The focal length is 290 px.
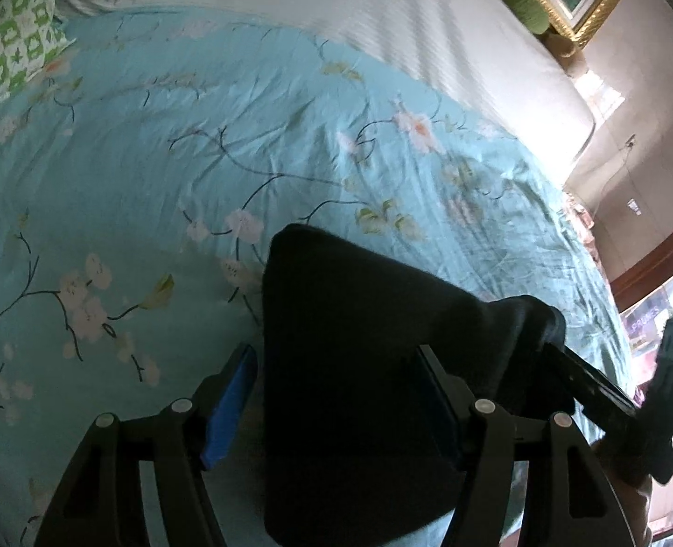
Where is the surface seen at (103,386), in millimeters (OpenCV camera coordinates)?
(-133, 65, 114)

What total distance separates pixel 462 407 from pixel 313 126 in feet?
1.03

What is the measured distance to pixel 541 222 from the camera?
478 mm

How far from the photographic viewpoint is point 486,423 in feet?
0.21

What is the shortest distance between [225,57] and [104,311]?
0.36m

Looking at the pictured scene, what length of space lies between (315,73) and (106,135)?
0.988 ft

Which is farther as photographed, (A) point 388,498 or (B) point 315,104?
(B) point 315,104

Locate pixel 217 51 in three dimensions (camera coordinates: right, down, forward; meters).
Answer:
(-0.168, -0.318, 0.294)

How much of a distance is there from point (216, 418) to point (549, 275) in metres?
0.50

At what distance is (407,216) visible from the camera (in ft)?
0.98

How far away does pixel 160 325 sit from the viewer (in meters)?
0.15

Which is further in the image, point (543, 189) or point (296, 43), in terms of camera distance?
point (543, 189)

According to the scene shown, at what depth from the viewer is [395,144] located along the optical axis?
0.37 metres

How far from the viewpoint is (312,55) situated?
36.2 cm

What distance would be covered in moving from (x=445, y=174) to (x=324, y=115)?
20.1cm

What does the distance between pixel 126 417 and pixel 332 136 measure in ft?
1.08

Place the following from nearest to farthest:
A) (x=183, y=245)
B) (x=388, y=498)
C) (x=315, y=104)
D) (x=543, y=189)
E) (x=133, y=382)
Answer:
1. (x=388, y=498)
2. (x=133, y=382)
3. (x=183, y=245)
4. (x=315, y=104)
5. (x=543, y=189)

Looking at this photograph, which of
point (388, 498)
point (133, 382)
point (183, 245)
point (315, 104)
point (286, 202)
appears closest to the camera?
point (388, 498)

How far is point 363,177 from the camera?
29.8 cm

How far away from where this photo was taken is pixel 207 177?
0.718 feet

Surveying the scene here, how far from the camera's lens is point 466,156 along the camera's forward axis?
1.555 ft

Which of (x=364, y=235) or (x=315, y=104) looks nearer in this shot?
(x=364, y=235)

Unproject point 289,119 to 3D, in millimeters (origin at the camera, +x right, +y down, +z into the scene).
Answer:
(-52, -173, 287)
